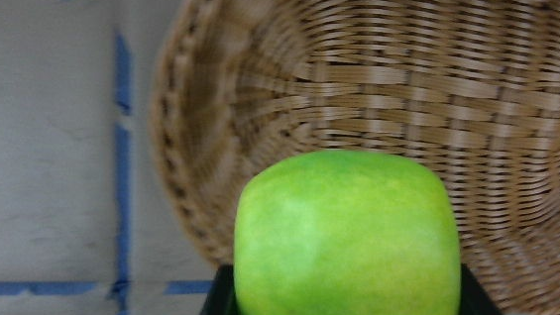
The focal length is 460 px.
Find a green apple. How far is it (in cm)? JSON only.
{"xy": [348, 244], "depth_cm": 12.5}
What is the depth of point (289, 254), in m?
0.126
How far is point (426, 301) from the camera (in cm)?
12.6
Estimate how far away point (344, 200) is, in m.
0.132
